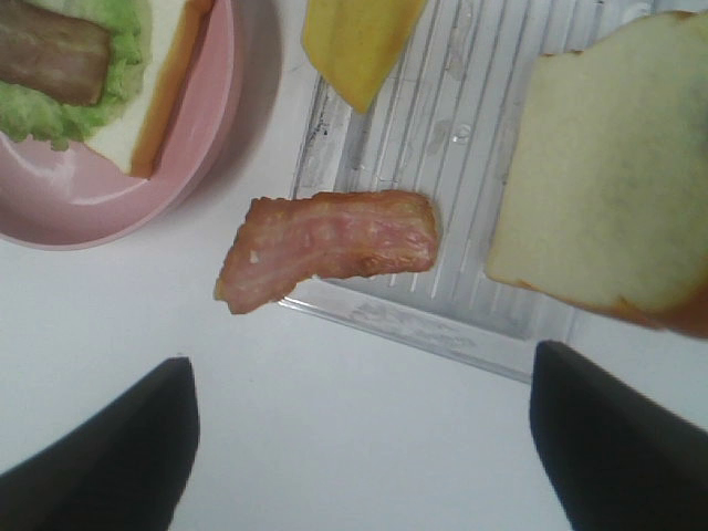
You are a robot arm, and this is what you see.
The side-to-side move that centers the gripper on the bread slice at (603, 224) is 86 mm right.
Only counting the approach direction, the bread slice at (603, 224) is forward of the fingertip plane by 76 mm.
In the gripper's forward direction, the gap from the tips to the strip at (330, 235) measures 152 mm.
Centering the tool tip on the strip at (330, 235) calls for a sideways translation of 9 mm left.
